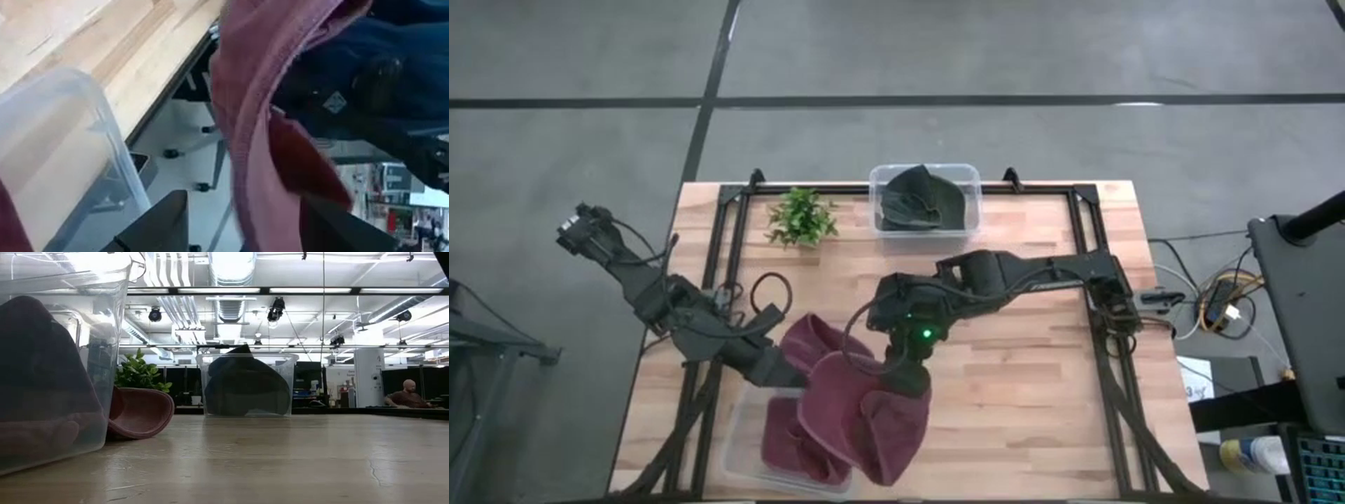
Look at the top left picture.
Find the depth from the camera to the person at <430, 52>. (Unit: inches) 44.9 in.
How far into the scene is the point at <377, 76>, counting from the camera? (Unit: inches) 45.9 in.
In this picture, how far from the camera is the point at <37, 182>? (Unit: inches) 15.2 in.
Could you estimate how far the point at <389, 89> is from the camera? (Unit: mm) 1169 mm.
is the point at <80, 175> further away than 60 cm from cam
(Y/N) N.
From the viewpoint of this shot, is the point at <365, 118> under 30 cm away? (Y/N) N.
